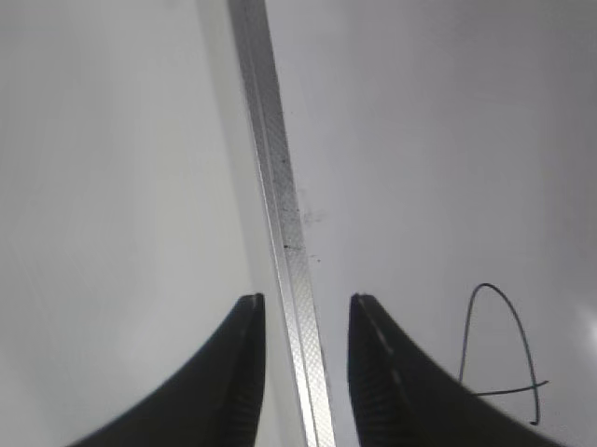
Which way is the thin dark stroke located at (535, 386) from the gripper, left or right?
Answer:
Should be right.
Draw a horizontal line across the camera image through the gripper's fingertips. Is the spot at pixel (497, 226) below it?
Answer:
No.
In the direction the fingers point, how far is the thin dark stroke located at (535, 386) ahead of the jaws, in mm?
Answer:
Roughly 148 mm.
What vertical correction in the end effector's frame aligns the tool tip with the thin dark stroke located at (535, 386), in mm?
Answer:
The gripper should go 151 mm down.
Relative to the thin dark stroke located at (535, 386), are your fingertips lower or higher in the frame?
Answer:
The fingertips are higher in the frame.
